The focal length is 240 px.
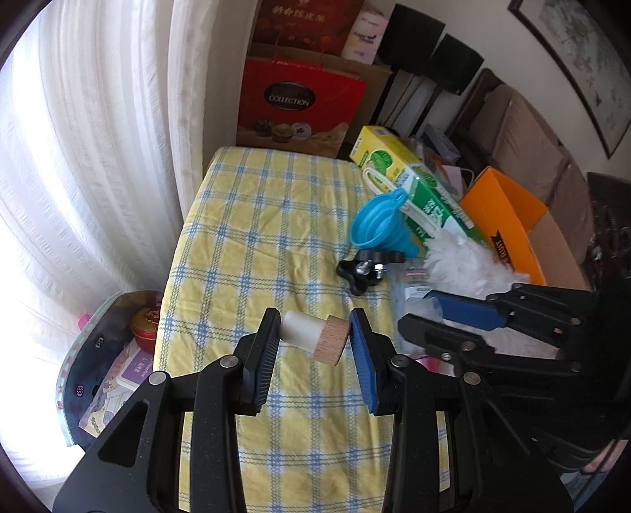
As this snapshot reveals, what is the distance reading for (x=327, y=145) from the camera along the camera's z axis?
23.49 inches

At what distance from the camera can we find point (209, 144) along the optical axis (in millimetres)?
397

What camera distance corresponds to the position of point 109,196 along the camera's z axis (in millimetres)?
234

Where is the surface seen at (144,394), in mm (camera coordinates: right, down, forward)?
(-54, 45, 54)

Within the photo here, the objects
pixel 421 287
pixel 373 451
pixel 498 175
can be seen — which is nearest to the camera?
pixel 373 451

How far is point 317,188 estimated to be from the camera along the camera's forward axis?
279 millimetres

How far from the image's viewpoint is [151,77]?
0.495 ft

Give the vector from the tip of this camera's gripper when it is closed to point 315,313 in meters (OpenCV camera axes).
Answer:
(0.002, 0.014, 0.069)

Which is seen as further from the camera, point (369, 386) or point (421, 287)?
point (421, 287)

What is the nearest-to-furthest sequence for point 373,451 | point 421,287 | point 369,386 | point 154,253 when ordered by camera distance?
point 369,386
point 373,451
point 421,287
point 154,253

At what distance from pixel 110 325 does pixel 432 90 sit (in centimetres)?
130.0

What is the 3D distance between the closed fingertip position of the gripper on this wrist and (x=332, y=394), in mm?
81

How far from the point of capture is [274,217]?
0.24 m

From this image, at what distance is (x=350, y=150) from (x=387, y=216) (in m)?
0.52

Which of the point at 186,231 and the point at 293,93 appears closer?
the point at 186,231

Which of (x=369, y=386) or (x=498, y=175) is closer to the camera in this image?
(x=369, y=386)

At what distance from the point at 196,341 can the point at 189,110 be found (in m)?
0.23

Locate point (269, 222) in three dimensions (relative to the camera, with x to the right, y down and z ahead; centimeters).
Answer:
(-4.4, -3.2, 23.8)

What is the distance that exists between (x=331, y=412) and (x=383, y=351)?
10.9 centimetres

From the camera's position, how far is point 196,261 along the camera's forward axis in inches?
7.72

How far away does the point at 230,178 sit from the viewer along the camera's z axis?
0.846ft

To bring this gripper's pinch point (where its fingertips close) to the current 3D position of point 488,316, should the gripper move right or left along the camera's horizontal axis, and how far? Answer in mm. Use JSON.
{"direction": "right", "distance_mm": 107}

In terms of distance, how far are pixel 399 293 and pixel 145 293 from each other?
0.42 meters

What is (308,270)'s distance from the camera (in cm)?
21.9

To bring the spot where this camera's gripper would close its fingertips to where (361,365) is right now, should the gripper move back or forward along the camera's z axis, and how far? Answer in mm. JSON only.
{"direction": "back", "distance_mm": 42}

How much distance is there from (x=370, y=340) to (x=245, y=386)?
0.169ft

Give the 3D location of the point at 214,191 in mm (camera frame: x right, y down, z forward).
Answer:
(-106, -67, 242)
